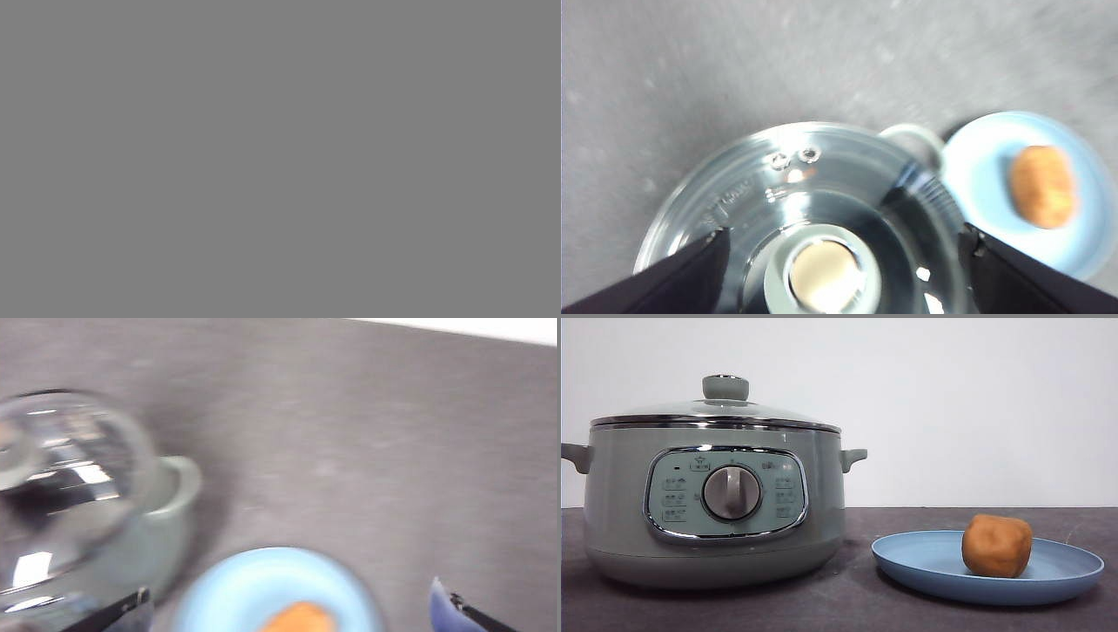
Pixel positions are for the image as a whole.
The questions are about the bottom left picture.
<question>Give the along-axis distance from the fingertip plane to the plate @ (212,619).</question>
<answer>around 26.2 cm</answer>
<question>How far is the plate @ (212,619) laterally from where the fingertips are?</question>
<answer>left by 8.7 cm</answer>
